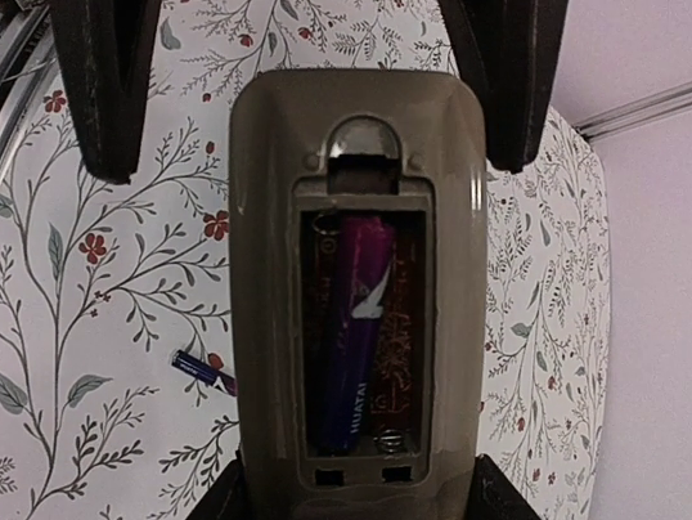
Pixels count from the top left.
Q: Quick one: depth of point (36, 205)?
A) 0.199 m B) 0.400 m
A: A
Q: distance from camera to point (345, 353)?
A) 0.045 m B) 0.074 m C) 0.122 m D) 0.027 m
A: B
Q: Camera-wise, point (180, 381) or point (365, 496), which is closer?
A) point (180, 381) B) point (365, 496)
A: B
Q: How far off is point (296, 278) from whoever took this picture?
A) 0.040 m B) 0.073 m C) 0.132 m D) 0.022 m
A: B
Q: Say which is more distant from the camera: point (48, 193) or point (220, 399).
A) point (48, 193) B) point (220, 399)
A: B
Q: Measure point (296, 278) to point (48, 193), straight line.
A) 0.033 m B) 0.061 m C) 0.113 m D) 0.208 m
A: D
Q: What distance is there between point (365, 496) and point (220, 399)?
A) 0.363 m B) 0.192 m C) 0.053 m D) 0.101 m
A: B
